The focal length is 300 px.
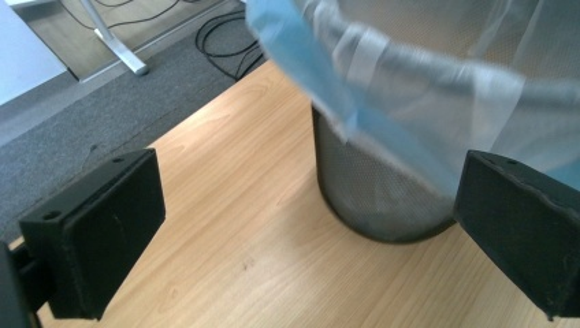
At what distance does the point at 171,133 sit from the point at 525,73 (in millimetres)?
444

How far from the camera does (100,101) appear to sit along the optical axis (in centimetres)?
140.8

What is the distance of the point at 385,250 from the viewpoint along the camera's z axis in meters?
0.34

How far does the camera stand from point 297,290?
0.33m

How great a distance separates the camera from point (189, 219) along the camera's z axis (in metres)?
0.38

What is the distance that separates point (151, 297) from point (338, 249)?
22.2cm

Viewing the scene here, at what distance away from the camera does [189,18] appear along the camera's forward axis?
172.2 cm

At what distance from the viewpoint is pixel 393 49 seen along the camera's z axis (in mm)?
124

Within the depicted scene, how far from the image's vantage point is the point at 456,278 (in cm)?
32.4

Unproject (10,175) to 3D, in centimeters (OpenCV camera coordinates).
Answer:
(-115.4, 4.7, 121.5)

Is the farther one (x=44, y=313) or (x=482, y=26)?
(x=44, y=313)

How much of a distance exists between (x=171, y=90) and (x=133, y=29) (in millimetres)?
607

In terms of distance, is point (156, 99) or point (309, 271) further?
point (156, 99)

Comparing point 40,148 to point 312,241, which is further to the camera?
point 40,148

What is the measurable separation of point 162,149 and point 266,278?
248 millimetres

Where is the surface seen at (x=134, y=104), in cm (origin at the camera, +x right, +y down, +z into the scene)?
(-72.7, -28.0, 138.3)

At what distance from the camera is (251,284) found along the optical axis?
0.34 m
